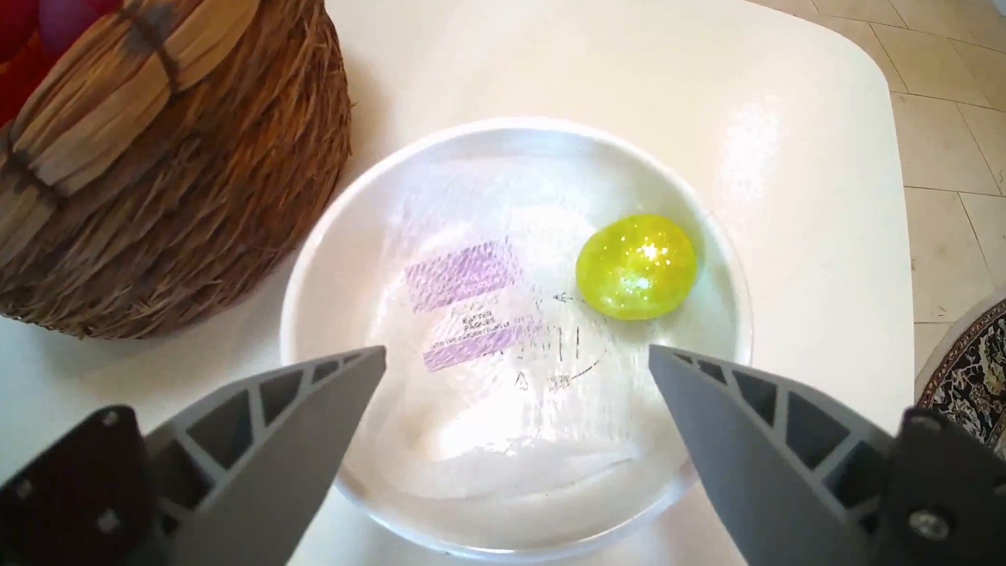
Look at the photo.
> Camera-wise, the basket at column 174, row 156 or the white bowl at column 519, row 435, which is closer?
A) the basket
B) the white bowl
A
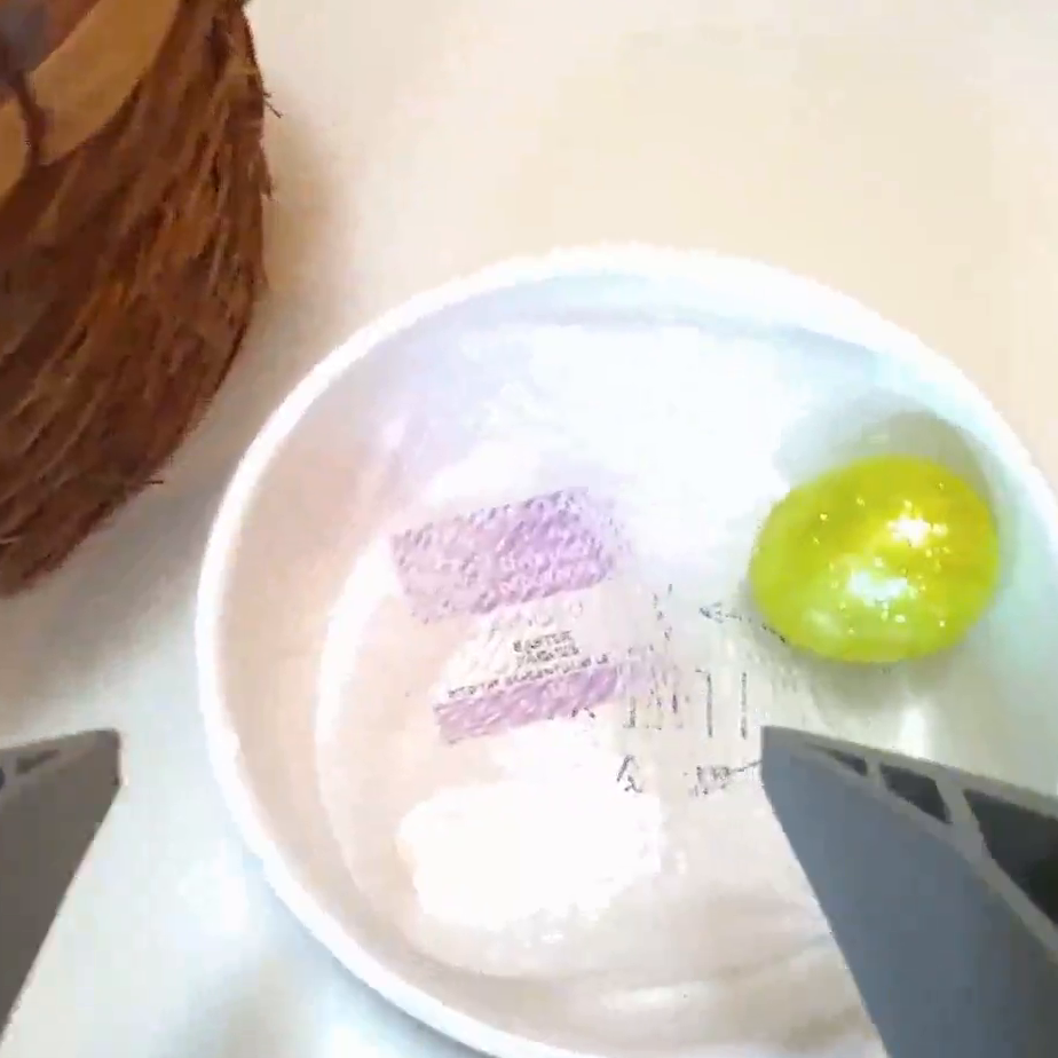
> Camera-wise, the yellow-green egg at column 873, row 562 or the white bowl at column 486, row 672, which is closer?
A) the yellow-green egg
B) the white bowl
A
